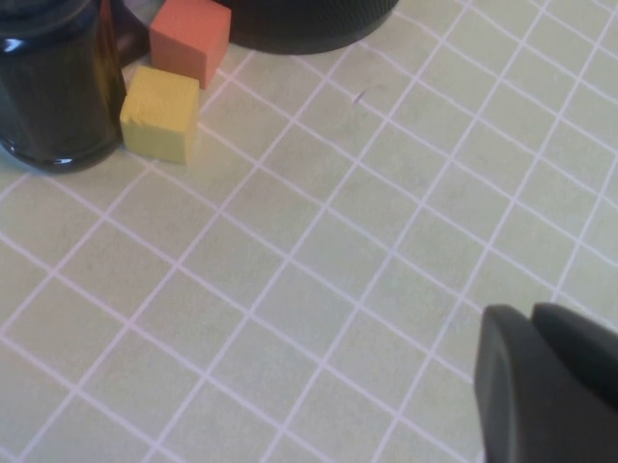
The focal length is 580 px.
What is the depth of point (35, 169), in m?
0.33
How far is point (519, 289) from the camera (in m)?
0.36
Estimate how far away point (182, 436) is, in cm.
29.8
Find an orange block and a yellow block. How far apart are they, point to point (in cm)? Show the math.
Orange block: pixel (190, 38), depth ≈ 34.1 cm
Yellow block: pixel (159, 113), depth ≈ 32.0 cm
Offset in the image plane ≈ 5.0 cm
Depth offset = 34.1 - 32.0 = 2.1 cm
Distance = √(offset in the image plane² + depth offset²) = √(5.0² + 2.1²) = 5.4 cm
